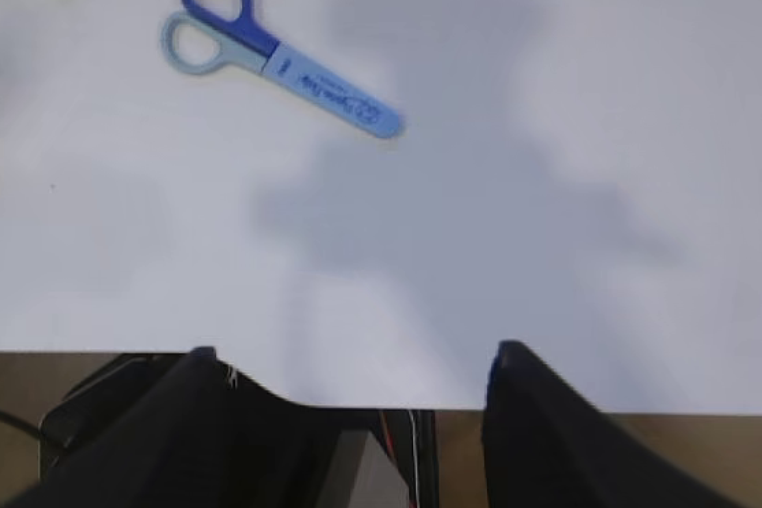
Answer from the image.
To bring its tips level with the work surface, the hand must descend 19 cm.
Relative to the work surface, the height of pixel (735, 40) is 0 cm.
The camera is 31 cm above the work surface.
